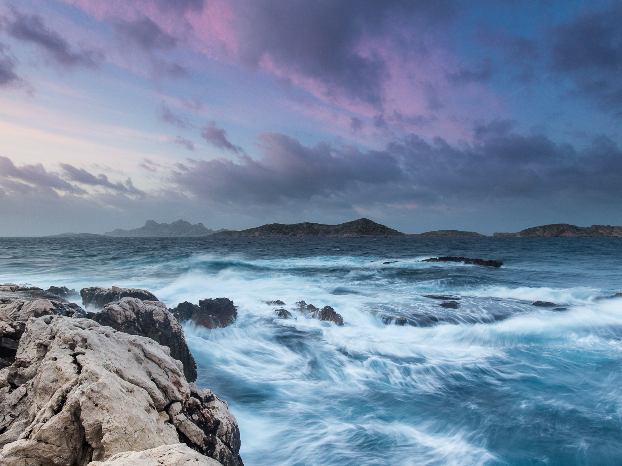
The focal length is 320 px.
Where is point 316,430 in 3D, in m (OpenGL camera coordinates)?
(0.10, -3.66, -5.84)

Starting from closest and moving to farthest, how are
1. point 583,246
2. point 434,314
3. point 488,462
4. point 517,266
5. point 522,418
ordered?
point 488,462 < point 522,418 < point 434,314 < point 517,266 < point 583,246

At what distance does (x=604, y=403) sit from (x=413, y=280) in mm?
15571

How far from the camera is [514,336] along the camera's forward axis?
35.0ft

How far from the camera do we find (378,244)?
79.5m

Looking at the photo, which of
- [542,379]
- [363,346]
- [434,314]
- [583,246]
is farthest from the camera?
[583,246]

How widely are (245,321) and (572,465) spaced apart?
9.42 meters

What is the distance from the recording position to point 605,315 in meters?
12.6

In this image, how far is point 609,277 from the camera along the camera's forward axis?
22388mm

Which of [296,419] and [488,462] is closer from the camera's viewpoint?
[488,462]

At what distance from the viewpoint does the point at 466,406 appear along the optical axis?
6584 mm

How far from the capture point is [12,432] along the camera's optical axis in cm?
289

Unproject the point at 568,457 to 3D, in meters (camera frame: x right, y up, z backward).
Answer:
(4.14, -3.62, -5.08)

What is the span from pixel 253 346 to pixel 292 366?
182cm

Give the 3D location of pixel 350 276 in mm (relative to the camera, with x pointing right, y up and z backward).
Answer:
(3000, -3348, -24062)

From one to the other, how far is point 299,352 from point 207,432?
6.00 meters

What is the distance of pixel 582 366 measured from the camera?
8394mm

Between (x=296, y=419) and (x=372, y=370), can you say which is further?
(x=372, y=370)

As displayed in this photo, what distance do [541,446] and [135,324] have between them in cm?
775

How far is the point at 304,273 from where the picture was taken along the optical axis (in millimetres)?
25369

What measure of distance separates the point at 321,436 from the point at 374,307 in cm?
851

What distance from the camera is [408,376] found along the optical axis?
7.93 metres
